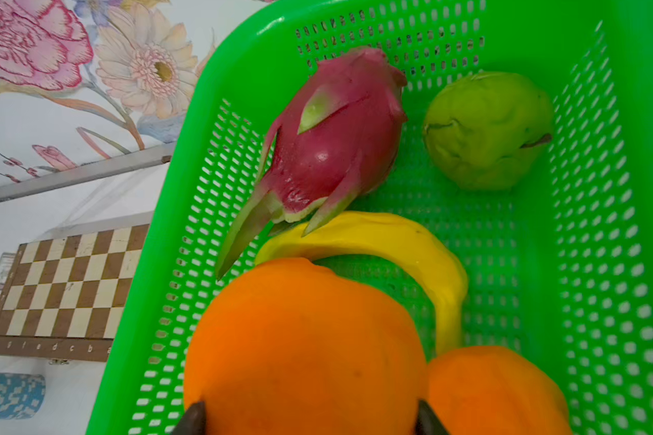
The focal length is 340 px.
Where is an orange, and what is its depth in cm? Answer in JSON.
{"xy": [304, 371], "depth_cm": 7.4}
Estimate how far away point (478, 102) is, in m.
0.195
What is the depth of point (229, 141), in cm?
27.5
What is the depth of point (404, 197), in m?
0.264
